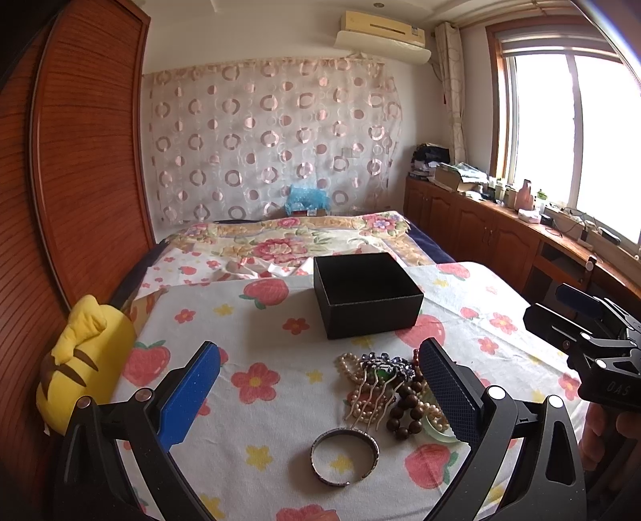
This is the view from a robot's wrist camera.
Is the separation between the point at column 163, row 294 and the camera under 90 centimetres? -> Yes
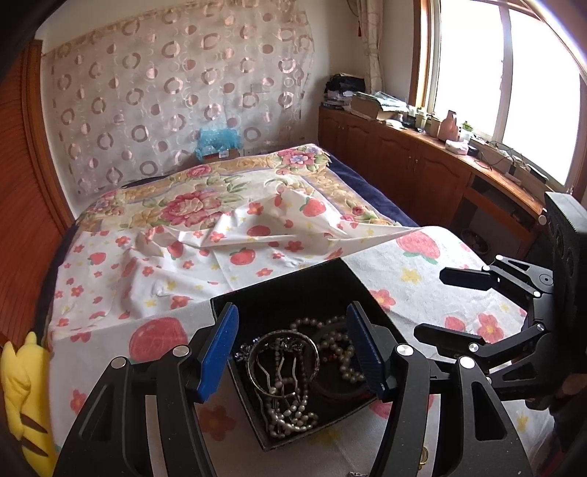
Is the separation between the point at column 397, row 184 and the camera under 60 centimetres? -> No
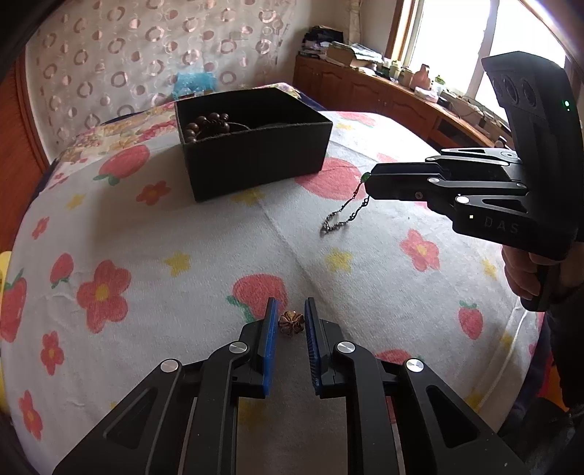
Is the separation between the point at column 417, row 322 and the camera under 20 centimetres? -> Yes
